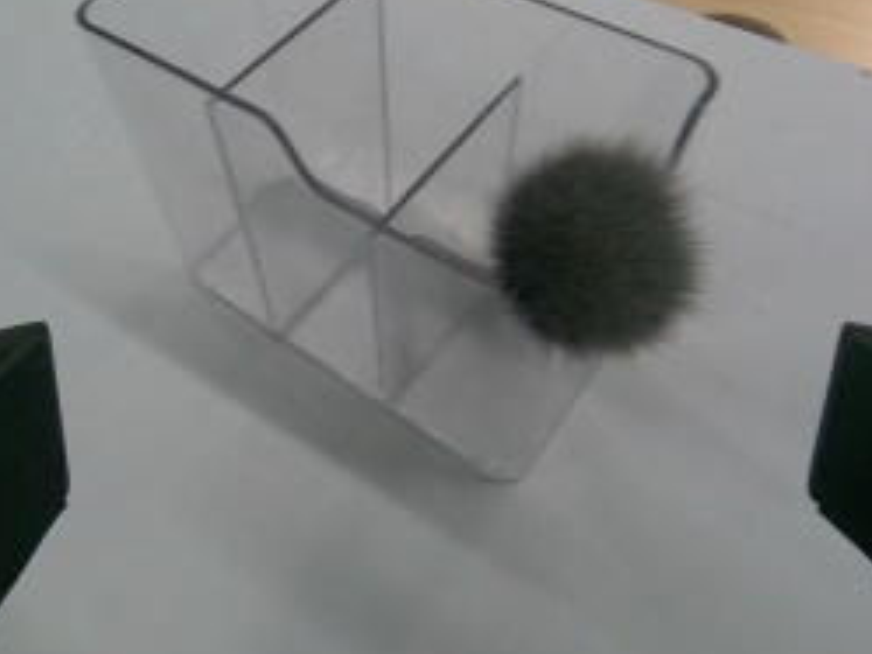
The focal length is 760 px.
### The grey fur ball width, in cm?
2.4

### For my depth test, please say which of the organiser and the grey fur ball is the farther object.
organiser

